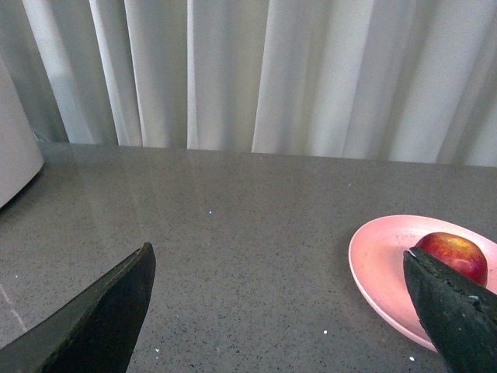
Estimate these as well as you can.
How far must the end effector move forward until its tips are level with the plate seen at 380,241?
a. 0.585m b. 0.282m
b. 0.282m
Lateral offset direction of the plate seen at 380,241 relative to the TCP: left or right?
a. right b. left
a. right
Would you say the apple seen at 460,252 is left or right of the gripper?
a. left b. right
b. right
Range to the apple seen at 460,252?
a. 0.577m b. 0.953m c. 1.576m d. 0.349m
d. 0.349m
